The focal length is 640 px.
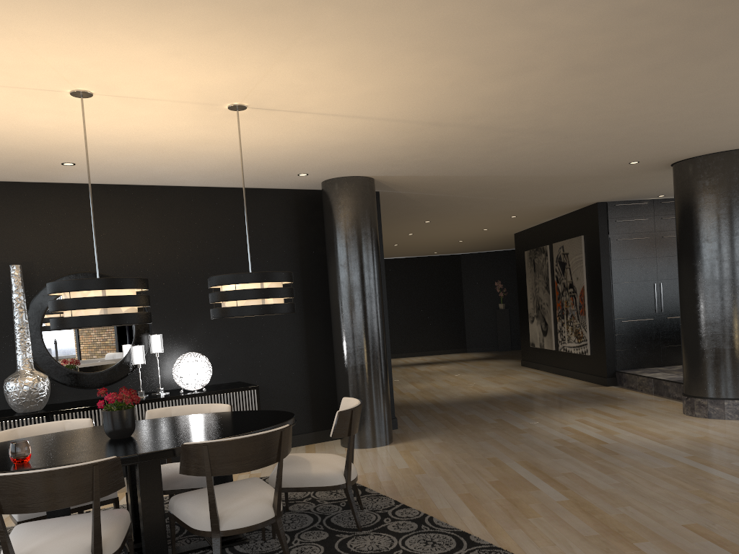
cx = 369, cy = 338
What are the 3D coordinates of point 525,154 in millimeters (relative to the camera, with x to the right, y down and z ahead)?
(1448, -1706, 5902)

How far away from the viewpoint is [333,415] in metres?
7.00

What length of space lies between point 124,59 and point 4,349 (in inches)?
133

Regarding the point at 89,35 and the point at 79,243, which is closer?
the point at 89,35

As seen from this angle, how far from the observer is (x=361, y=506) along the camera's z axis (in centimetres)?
442

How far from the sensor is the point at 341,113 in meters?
4.30

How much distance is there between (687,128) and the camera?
537cm

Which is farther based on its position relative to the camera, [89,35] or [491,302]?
[491,302]

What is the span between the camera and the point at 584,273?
993cm

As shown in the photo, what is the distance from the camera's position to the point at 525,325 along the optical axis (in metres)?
12.8

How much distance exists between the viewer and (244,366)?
652 centimetres

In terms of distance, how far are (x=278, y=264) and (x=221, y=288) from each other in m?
2.76

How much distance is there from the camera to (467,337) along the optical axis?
17637 mm

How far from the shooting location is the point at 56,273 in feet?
18.7

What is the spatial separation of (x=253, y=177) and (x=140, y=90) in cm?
248

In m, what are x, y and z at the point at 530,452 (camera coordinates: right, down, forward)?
(1.46, 1.04, 5.80)

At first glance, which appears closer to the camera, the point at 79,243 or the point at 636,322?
the point at 79,243

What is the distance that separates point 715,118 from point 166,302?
16.6 feet

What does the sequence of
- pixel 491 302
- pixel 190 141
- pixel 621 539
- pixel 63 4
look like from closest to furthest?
pixel 63 4 < pixel 621 539 < pixel 190 141 < pixel 491 302

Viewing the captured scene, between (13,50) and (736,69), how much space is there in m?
4.10

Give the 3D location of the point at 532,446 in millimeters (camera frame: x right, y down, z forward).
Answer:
(1537, 1028, 6015)

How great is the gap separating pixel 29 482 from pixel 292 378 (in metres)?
4.03

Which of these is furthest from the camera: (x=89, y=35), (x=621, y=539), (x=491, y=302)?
(x=491, y=302)
